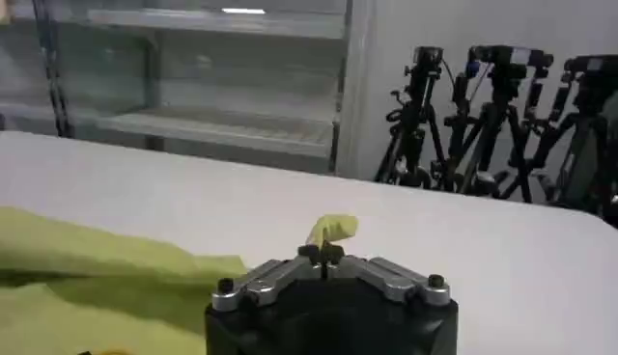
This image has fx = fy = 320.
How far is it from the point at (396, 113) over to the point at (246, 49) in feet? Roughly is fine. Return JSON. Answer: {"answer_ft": 2}
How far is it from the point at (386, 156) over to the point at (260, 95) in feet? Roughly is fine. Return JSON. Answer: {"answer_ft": 2}
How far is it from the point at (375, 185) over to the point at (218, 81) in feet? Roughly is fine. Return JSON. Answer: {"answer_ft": 4}
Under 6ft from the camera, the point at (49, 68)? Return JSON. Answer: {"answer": true}
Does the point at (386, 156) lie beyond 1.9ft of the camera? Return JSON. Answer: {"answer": true}
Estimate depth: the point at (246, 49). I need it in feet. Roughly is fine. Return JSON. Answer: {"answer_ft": 4}
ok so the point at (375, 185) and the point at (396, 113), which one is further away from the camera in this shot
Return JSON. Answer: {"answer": "point at (396, 113)"}
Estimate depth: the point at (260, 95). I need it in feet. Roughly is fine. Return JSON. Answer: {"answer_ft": 5}
